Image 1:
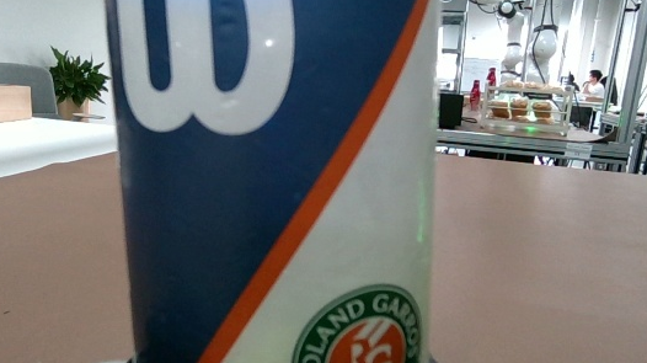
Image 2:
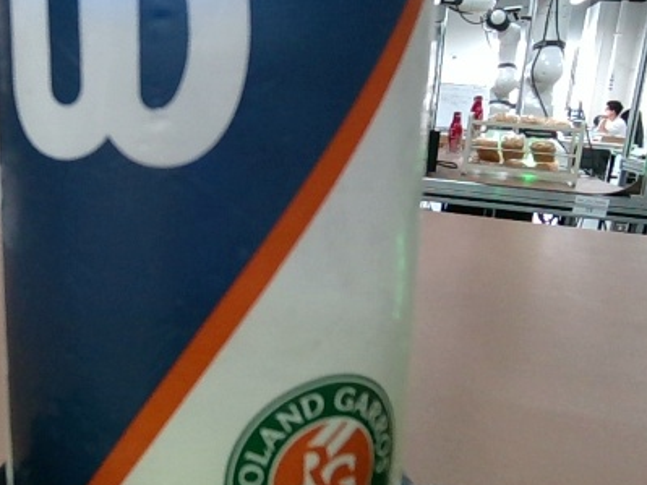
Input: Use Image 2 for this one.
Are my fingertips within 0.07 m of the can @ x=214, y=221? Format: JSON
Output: {"value": false}
